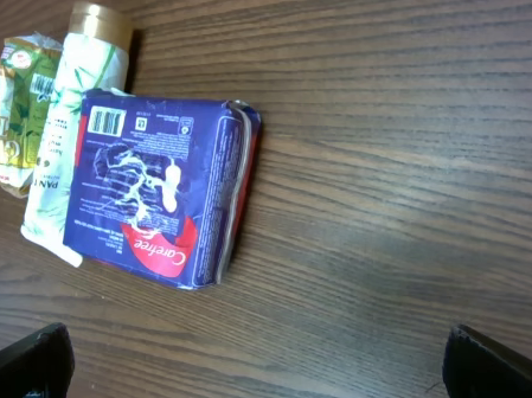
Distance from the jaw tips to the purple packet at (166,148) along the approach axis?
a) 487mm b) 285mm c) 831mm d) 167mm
d
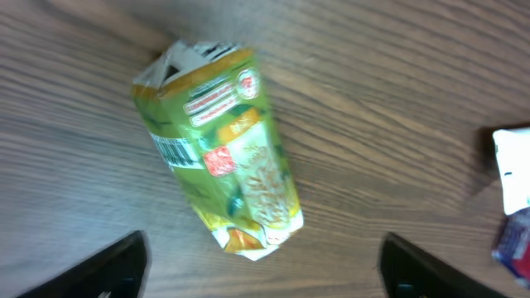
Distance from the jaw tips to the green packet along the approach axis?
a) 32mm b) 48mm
a
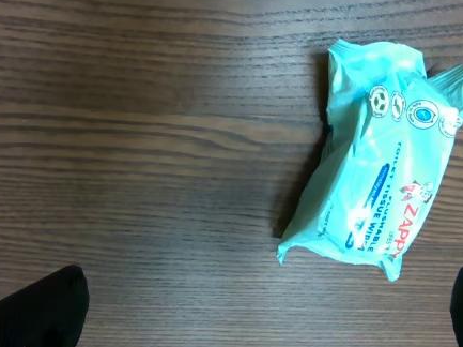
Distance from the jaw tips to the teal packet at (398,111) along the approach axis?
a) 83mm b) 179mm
a
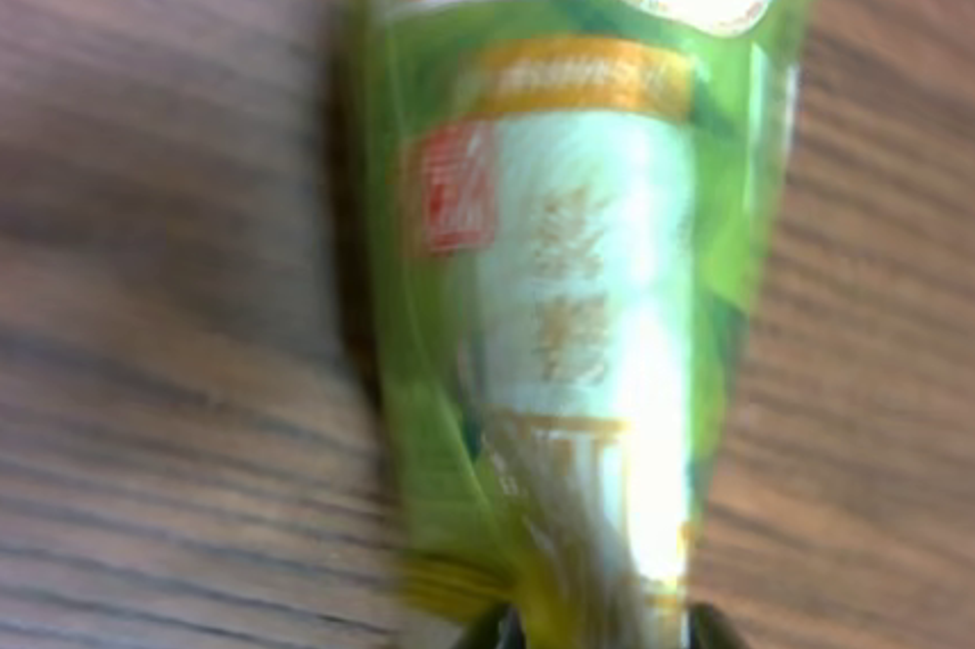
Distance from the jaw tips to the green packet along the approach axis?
19mm
